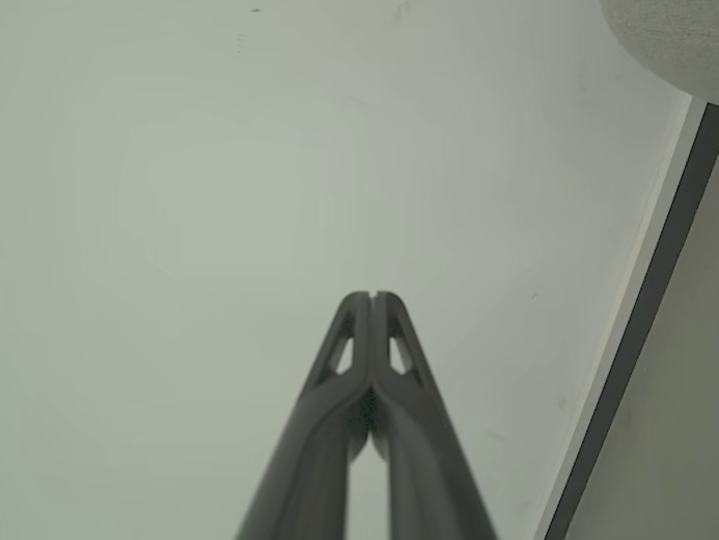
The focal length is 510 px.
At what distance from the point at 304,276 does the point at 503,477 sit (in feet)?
1.708

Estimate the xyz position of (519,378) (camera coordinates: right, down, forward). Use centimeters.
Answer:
(25.1, 17.2, 79.2)

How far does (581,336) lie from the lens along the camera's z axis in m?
0.760

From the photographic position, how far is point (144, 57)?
584mm

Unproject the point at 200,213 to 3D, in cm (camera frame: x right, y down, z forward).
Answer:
(-20.8, -7.4, 66.6)

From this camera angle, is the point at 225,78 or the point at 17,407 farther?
the point at 17,407

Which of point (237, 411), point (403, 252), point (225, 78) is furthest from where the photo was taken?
point (237, 411)

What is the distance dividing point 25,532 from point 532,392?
3.072 feet

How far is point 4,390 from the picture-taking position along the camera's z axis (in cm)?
77.7

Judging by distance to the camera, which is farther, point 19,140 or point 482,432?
point 482,432

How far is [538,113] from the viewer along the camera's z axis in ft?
2.024

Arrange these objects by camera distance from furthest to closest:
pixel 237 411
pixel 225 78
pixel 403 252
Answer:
1. pixel 237 411
2. pixel 403 252
3. pixel 225 78

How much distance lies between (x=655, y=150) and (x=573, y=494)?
621 mm

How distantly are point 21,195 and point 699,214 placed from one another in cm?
90.4

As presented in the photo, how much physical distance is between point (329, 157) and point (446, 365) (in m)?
0.362

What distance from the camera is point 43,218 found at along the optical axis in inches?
26.11

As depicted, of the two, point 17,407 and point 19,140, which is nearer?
point 19,140

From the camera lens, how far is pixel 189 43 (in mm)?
578

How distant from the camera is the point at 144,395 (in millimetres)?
788

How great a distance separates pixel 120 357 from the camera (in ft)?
2.488

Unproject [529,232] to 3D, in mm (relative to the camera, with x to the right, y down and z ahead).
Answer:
(230, -52, 684)

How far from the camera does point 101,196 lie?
0.653 meters

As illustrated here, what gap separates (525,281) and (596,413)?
28.4cm
